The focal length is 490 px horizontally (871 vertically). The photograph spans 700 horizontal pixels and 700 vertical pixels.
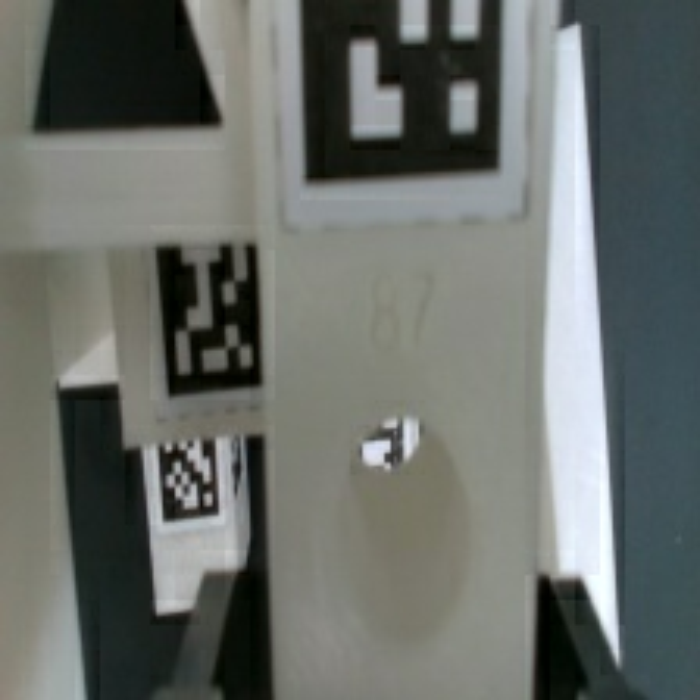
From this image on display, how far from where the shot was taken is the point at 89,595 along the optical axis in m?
0.21

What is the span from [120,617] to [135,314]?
150 millimetres

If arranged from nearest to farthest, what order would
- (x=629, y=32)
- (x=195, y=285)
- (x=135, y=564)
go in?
(x=195, y=285) < (x=629, y=32) < (x=135, y=564)

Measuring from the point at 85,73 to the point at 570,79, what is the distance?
17.1cm

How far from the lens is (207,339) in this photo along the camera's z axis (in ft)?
0.31

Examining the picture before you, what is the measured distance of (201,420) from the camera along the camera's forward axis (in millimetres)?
97

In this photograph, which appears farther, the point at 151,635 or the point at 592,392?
the point at 151,635

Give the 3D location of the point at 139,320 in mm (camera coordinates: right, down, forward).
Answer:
(-42, -3, 96)

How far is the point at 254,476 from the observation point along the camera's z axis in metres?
0.20

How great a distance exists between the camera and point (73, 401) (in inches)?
7.91

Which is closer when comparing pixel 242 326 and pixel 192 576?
pixel 242 326

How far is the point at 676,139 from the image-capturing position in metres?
0.19

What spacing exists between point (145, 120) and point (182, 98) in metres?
0.01

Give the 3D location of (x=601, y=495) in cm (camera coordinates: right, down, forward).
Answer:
(8.7, 3.0, 17.6)

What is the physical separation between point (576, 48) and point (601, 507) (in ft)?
0.29

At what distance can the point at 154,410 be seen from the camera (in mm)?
97

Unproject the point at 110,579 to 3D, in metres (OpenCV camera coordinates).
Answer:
(-0.105, 0.057, 0.212)

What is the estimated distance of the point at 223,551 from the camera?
178mm

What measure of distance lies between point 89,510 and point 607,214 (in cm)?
22.1

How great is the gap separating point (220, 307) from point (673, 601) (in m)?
0.21

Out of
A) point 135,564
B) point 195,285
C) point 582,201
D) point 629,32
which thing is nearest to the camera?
point 195,285

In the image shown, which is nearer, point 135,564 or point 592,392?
point 592,392

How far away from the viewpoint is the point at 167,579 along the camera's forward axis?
177mm
